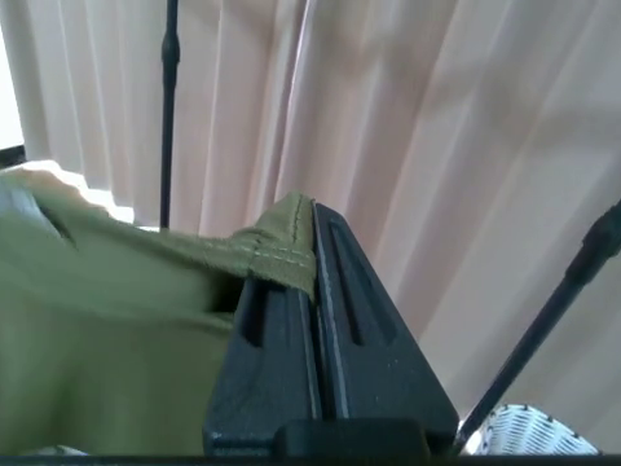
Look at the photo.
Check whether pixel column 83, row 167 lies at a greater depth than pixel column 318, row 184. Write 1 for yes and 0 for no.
1
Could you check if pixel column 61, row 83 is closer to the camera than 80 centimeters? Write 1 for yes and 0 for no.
0
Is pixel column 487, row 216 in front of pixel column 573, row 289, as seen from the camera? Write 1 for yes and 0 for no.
0
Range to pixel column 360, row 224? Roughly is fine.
96 centimeters.
